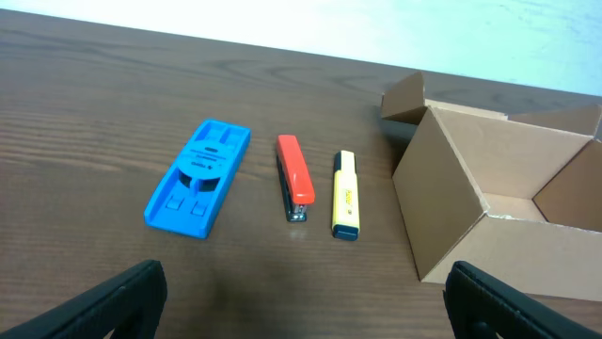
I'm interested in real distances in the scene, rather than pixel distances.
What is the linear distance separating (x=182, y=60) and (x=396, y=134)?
1.136 ft

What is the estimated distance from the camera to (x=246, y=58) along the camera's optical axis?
523 mm

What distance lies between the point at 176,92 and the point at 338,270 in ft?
1.03

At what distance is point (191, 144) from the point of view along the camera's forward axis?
299 mm

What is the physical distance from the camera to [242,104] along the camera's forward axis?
41.8cm

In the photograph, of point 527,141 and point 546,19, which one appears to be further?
point 546,19

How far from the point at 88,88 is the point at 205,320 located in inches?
13.12

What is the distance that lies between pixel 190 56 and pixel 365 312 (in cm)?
45.0

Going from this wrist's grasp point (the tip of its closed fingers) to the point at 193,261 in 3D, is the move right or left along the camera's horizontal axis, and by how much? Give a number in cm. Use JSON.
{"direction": "left", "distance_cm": 8.7}

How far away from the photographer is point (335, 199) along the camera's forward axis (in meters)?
0.31

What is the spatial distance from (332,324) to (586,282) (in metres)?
0.23

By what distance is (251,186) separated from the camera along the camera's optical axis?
311 mm

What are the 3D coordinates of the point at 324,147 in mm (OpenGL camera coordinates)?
(26, 28, -382)

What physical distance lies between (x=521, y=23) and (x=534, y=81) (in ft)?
0.53

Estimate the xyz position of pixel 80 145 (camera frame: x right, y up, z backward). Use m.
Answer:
(-0.227, 0.025, -0.308)

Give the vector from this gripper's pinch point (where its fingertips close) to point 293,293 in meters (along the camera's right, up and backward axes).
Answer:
(-0.007, -0.063, -0.143)

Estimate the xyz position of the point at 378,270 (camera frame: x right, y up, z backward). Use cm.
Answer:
(6.6, -8.8, -26.8)

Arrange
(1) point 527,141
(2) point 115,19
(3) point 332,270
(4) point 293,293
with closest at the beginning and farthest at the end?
(4) point 293,293 → (3) point 332,270 → (1) point 527,141 → (2) point 115,19

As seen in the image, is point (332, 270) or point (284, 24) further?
point (284, 24)

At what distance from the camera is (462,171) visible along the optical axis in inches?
8.79

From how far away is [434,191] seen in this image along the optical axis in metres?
0.26

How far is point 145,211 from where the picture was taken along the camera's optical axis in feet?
0.80

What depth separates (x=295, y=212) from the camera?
0.928 feet

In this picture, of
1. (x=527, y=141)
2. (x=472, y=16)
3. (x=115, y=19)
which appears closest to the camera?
(x=527, y=141)

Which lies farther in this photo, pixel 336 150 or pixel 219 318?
pixel 336 150

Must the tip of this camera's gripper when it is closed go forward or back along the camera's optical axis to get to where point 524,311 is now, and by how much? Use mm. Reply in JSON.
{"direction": "back", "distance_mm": 31}

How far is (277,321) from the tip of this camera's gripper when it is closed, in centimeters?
14.8
